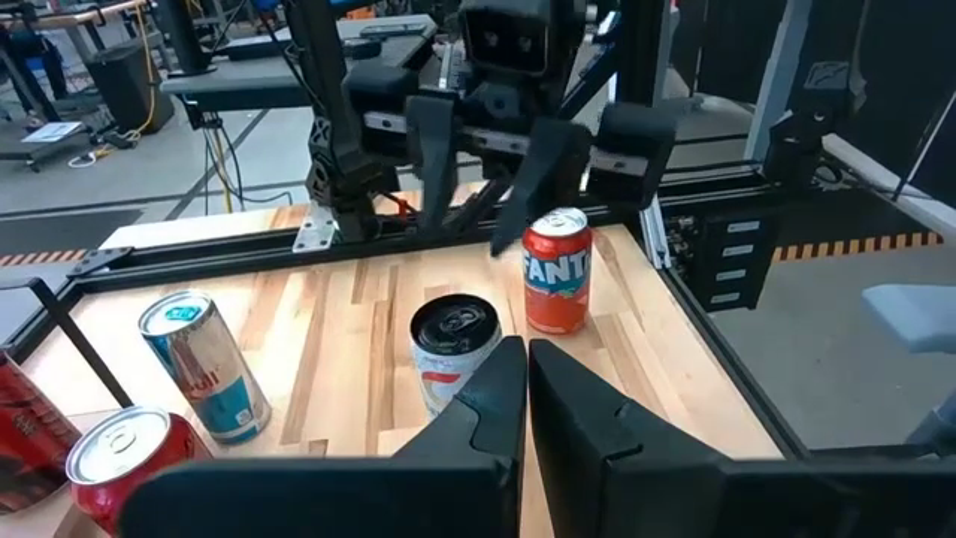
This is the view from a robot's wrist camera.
Question: Seen from the camera, which direction should I sweep my arm to get from the red can seen at (556, 241) over to the blue can seen at (184, 329): left or right?
Options: left | right
Answer: left

Question: Moving the red can seen at (556, 241) only sideways to close the gap with the blue can seen at (184, 329), does it go left or right?
Options: left | right
Answer: left

Question: With a gradient filter shading the upper part of the frame, which of the blue can seen at (184, 329) or the red can seen at (556, 241) receives heavier shading?
Options: the red can | the blue can
Answer: the red can

Question: Turn the image upside down: which of the red can seen at (556, 241) or the blue can seen at (184, 329) would now appear lower?
Options: the blue can | the red can
Answer: the red can

